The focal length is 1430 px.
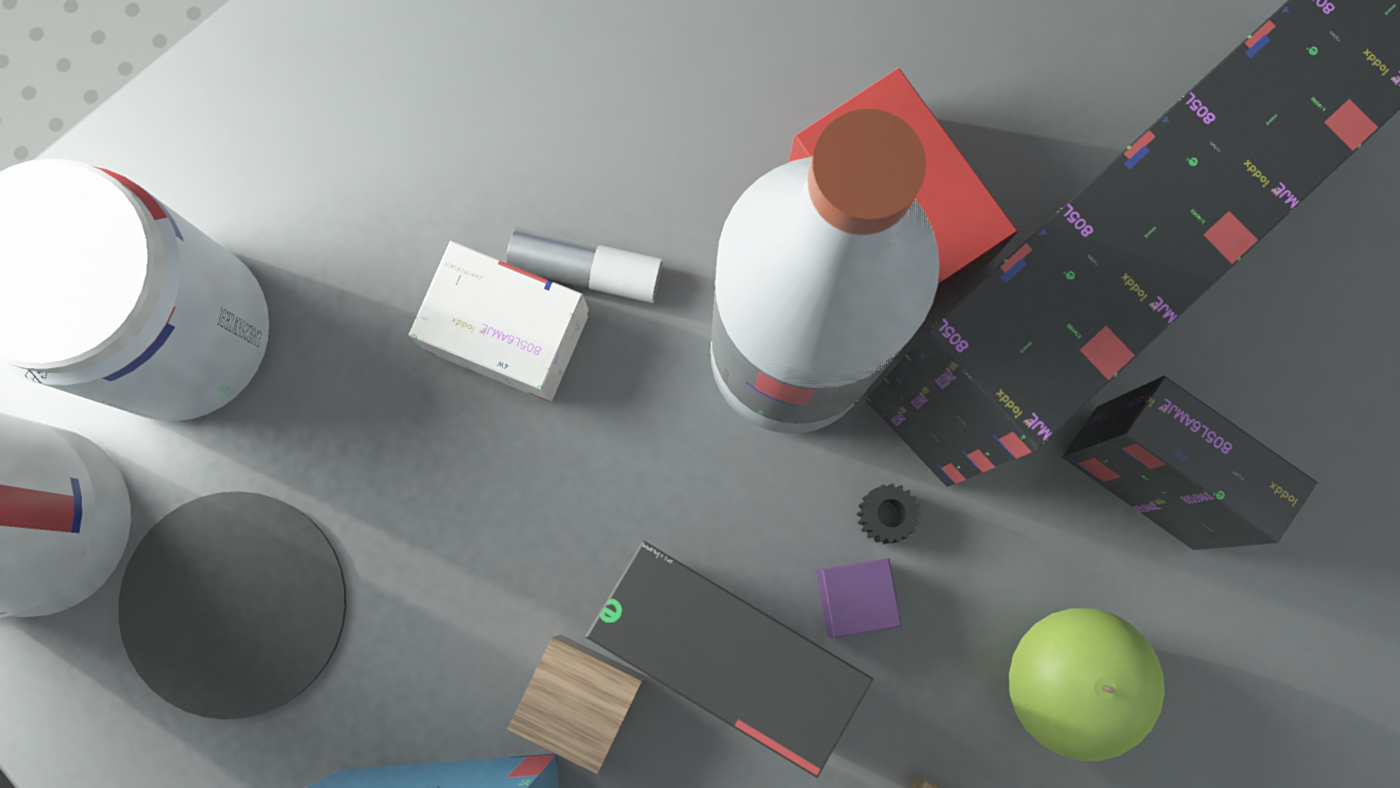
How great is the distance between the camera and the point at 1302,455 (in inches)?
26.31

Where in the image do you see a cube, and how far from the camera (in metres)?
(576, 702), 0.609 metres

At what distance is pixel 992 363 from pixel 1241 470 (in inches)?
5.63

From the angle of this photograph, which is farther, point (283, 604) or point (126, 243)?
point (283, 604)

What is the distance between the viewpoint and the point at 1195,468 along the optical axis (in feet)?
1.866

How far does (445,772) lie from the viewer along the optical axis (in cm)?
60.3

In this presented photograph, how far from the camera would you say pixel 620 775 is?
25.46 inches

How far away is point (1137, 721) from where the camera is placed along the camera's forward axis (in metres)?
0.597

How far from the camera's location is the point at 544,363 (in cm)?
62.8

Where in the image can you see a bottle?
(823, 275)

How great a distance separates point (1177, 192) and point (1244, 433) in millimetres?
121

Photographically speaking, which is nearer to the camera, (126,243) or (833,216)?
(833,216)

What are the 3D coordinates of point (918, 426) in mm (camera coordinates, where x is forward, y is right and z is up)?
(617, 94, -14)

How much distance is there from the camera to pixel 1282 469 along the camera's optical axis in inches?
22.39

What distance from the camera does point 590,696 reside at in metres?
0.610

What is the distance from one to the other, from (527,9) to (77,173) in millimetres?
242

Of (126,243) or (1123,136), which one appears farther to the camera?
(1123,136)

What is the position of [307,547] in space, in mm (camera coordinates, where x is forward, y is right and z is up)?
(656, -180, -70)

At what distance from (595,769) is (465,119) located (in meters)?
0.310
